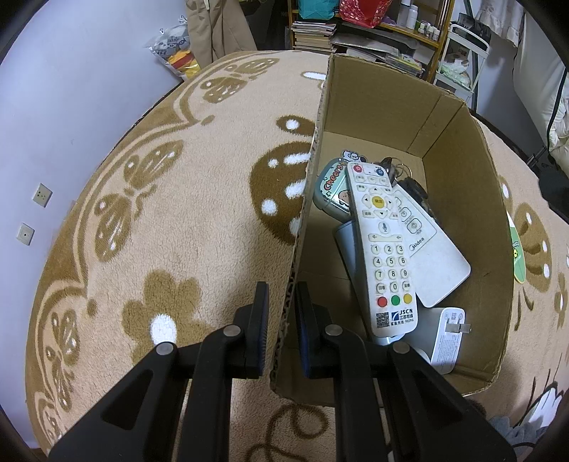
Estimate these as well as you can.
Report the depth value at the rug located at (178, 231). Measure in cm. Looks like 21 centimetres.
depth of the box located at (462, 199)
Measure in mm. About 147 millimetres from the camera.
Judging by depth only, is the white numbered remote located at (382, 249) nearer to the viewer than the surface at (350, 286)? Yes.
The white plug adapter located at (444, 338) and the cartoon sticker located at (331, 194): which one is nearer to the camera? The white plug adapter is nearer.
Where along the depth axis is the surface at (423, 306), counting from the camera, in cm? The surface at (423, 306) sits about 14 centimetres away.
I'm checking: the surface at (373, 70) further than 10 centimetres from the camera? Yes.
